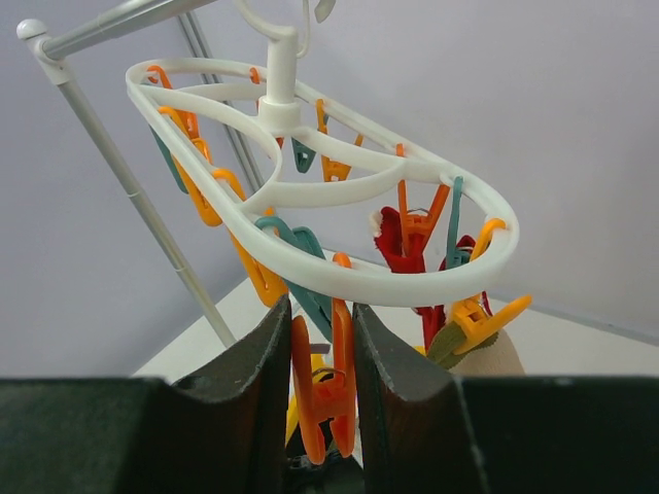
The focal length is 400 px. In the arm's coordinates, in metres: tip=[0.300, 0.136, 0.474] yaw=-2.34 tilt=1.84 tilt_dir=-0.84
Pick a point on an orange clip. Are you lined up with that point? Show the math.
Orange clip: at (322, 395)
Spot straight below the gripper: (322, 304)
Error right in the picture: about -0.006 m
Error up in the picture: about -0.024 m
Picture right, in the arm's axes = (cos(yaw), sin(yaw)) = (cos(-2.34), sin(-2.34)) = (-0.696, -0.718)
Picture up, in the arm's axes = (-sin(yaw), cos(yaw)) = (0.718, -0.696)
Move = error right * picture right + error up * picture up = -0.006 * (-0.696, -0.718) + (-0.024) * (0.718, -0.696) = (-0.013, 0.021) m
New position = tip + move = (0.300, 0.136) + (-0.013, 0.021) = (0.287, 0.157) m
Distance to move = sqrt((-0.013)^2 + 0.021^2) = 0.025 m
Lined up (within 0.02 m)? 0.025 >= 0.02, so no
